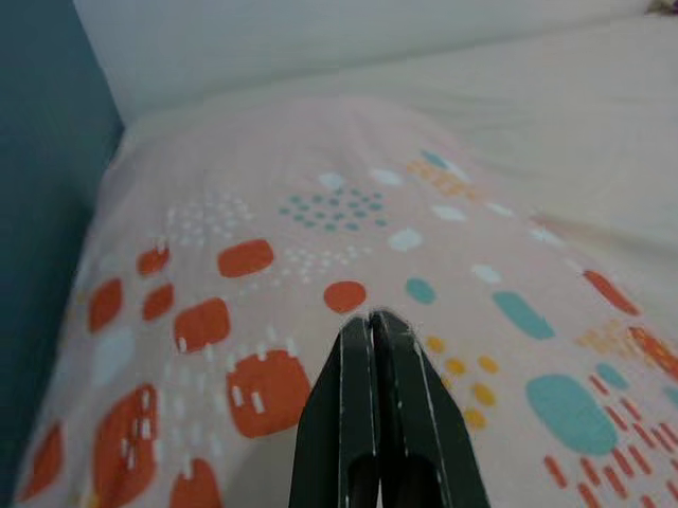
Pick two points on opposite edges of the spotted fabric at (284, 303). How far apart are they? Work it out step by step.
Physical span ≈ 31.8 cm
Endpoints: (70, 303), (636, 303)
Span in the image = 636 - 70 = 566 px
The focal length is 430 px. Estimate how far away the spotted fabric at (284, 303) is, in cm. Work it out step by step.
Depth = focal length · physical span / span in the image = 430 · 31.8 / 566 = 24.2 cm
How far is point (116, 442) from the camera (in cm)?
15.6
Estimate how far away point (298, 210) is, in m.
0.27
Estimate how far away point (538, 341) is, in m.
0.19
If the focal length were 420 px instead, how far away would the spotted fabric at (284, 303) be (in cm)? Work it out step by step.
Depth = focal length · physical span / span in the image = 420 · 31.8 / 566 = 23.6 cm
